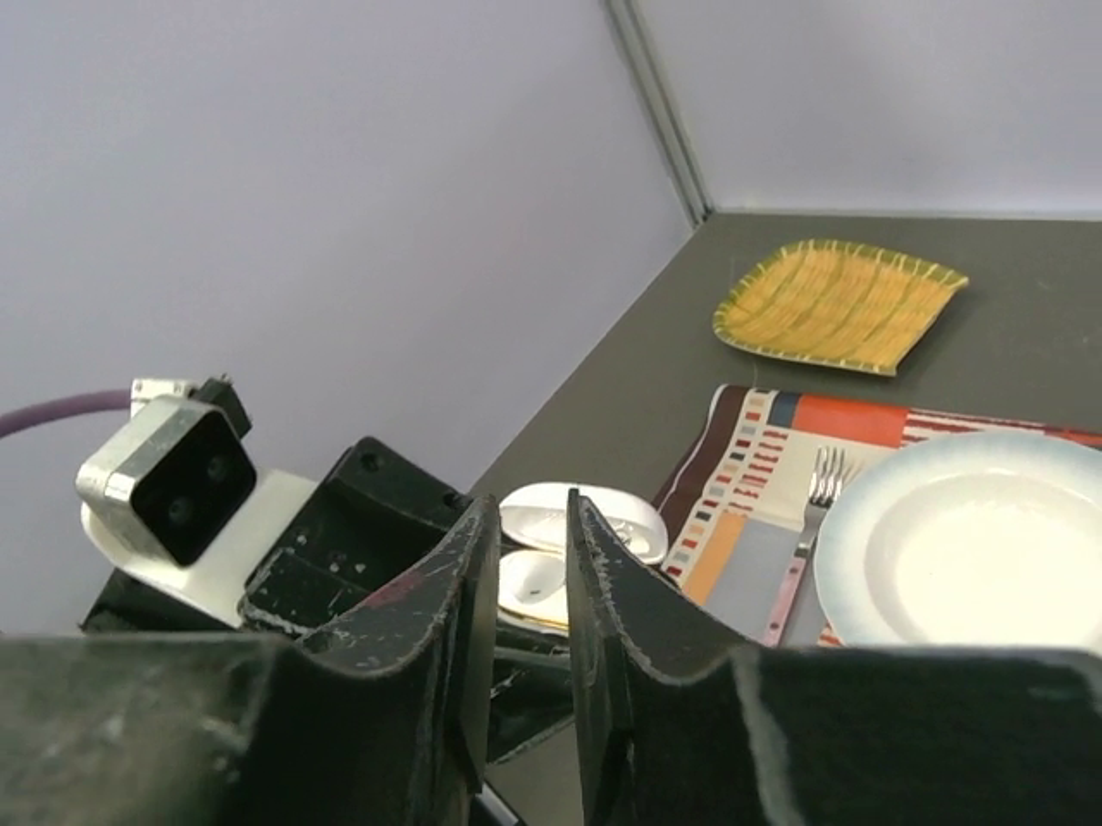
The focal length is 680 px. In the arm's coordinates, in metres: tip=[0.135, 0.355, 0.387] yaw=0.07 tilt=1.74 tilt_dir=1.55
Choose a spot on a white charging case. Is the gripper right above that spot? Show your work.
White charging case: at (534, 511)
Going straight down, the gripper lands: below the picture
Offset right in the picture ≈ -0.019 m
Offset up in the picture ≈ 0.035 m
Picture right, in the arm's axes = (cos(yaw), sin(yaw)) = (cos(0.07), sin(0.07)) = (0.998, 0.070)
Picture up, in the arm's axes = (-sin(yaw), cos(yaw)) = (-0.070, 0.998)
Move = offset right × picture right + offset up × picture up = -0.019 × (0.998, 0.070) + 0.035 × (-0.070, 0.998) = (-0.021, 0.034) m
Goal = tip + move = (0.135, 0.355) + (-0.021, 0.034) = (0.114, 0.389) m
Length of the move = √((-0.021)² + 0.034²) = 0.040 m
Lined up (within 0.02 m)? 0.040 ≥ 0.02, so no
